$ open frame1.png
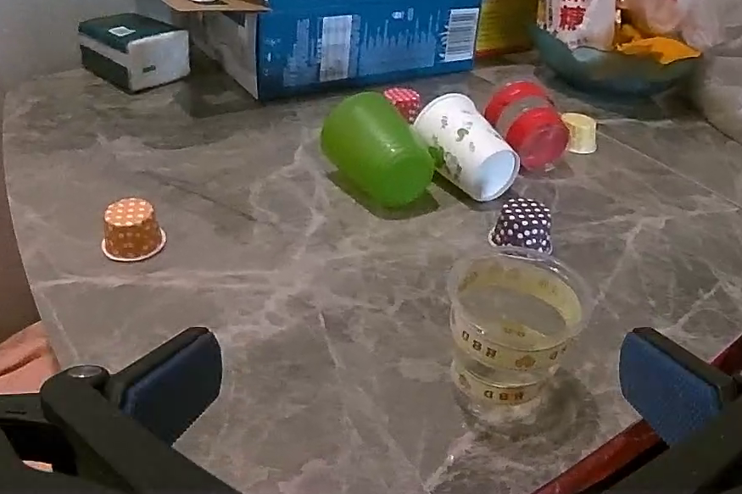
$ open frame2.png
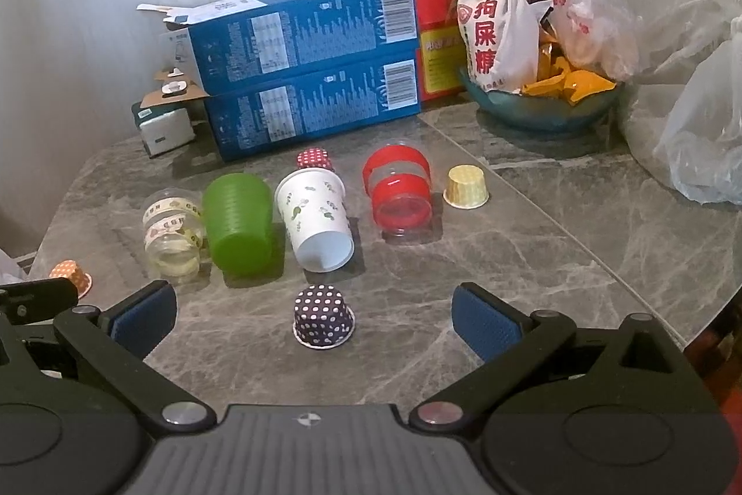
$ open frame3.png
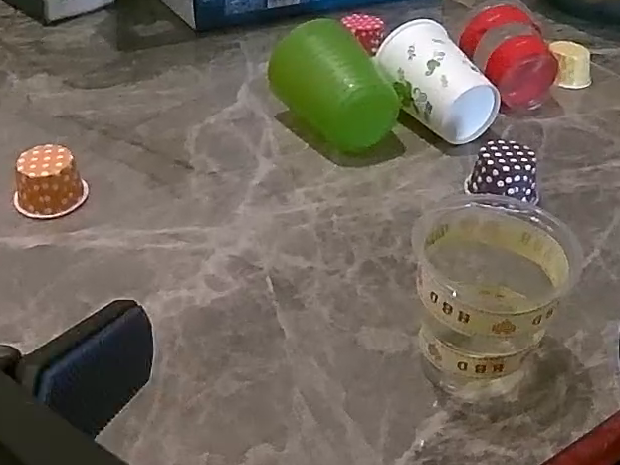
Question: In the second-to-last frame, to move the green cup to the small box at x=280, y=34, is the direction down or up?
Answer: Up

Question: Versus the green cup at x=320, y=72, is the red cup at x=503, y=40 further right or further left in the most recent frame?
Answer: Right

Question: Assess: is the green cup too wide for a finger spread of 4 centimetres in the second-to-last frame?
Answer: Yes

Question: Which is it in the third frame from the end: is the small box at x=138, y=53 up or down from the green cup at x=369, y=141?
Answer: Up

